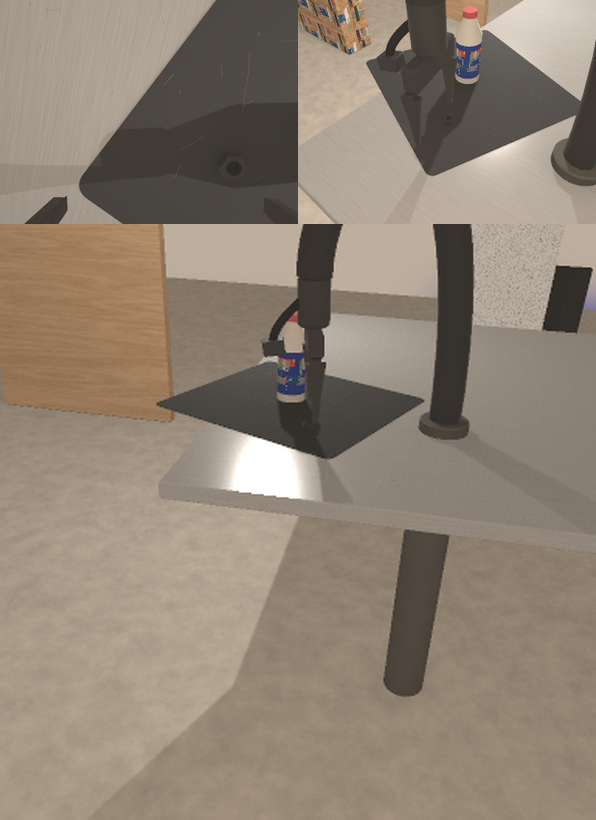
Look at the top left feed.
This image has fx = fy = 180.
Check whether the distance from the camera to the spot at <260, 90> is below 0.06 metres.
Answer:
no
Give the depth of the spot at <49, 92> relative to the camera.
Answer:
152 millimetres
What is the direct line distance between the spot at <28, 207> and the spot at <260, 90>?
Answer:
225 millimetres
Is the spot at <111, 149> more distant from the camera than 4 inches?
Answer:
yes
